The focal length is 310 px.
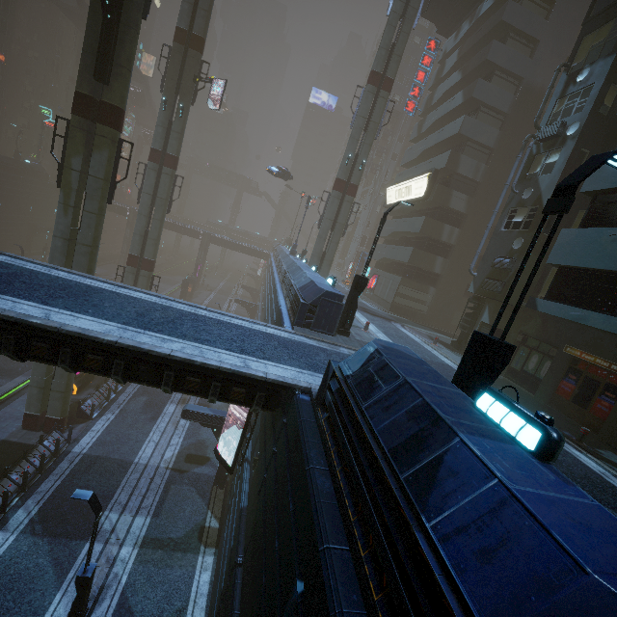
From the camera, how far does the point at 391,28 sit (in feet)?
83.8

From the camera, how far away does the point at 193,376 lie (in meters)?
9.00

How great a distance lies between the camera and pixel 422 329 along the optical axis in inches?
1035

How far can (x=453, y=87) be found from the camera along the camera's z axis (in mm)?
31188

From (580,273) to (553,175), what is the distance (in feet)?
22.7

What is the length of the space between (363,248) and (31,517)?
172ft

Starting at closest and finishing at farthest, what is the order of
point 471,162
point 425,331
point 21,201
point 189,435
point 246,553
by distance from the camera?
point 246,553
point 189,435
point 425,331
point 471,162
point 21,201

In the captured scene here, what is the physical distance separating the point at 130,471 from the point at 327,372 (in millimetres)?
17370

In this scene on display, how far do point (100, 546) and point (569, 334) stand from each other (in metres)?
23.7

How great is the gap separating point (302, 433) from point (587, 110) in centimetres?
2016

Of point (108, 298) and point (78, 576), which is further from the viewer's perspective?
point (78, 576)

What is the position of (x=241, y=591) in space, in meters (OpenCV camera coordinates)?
(-1.87, 7.92, 8.63)

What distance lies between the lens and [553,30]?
2631 cm

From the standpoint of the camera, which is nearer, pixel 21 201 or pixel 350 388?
pixel 350 388

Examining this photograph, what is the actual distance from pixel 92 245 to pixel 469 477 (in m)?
19.7

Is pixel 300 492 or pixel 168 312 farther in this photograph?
pixel 168 312

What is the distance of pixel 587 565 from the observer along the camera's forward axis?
7.69 feet

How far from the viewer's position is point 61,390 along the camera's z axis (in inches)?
724

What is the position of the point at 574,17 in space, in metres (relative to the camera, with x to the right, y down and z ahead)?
(22.63, -24.76, 26.28)

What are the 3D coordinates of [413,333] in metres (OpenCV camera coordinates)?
(7.67, 1.80, 22.61)

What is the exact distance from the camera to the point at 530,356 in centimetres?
1627

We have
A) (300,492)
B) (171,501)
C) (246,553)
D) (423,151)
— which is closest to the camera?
(300,492)

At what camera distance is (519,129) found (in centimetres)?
2794
